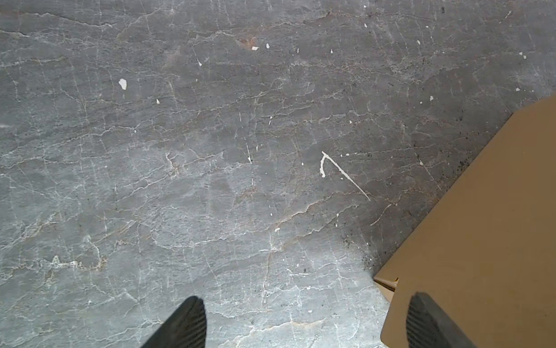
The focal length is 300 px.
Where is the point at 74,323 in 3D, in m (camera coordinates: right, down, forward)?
(-0.158, 0.108, 0.265)

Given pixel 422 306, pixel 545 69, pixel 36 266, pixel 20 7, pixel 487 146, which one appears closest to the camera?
pixel 422 306

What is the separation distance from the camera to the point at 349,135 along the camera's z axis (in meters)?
0.32

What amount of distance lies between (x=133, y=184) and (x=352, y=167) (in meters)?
0.21

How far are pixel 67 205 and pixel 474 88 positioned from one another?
0.45 meters

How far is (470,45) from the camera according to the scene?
360mm

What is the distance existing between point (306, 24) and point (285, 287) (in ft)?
0.85

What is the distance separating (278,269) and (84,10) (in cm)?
29.5

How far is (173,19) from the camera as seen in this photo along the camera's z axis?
0.997ft

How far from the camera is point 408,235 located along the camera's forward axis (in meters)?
0.31

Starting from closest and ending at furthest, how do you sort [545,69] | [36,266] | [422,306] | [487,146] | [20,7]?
1. [422,306]
2. [36,266]
3. [20,7]
4. [487,146]
5. [545,69]

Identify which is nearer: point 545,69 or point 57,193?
point 57,193

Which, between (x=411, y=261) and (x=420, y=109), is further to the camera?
(x=420, y=109)

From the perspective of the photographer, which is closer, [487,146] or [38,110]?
[38,110]

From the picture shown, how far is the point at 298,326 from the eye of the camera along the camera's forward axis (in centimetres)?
28.8

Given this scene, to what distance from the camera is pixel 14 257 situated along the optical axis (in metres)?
0.26

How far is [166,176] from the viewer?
0.29 metres

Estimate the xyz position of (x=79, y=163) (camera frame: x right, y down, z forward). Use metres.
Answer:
(-0.169, -0.010, 0.278)

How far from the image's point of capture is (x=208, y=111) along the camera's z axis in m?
0.30

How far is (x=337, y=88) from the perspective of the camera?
0.32 meters

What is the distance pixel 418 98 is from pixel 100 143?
33.4 cm

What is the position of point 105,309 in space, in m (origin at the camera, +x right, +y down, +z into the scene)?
(-0.137, 0.101, 0.268)

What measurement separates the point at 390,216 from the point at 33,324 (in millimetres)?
318
